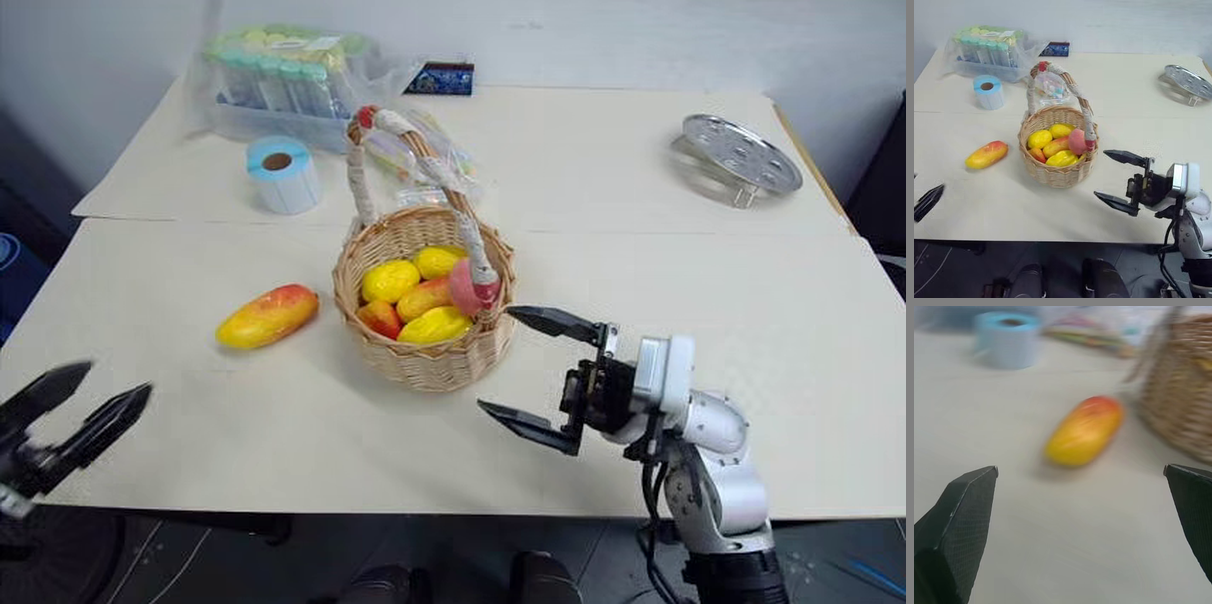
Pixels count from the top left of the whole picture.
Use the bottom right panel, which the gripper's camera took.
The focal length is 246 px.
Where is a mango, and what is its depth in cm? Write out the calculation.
Position in the image: (1085, 430)
Opposite edges: (1065, 417), (1106, 447)
Span in the image = sqrt((1106 - 1065)^2 + (447 - 417)^2) = 51 px
True span ≈ 5.2 cm
Distance = focal length * true span / span in the image = 246 * 5.2 / 51 = 25.1 cm
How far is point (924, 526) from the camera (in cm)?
6.0
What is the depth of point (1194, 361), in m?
0.243
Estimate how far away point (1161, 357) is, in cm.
28.5
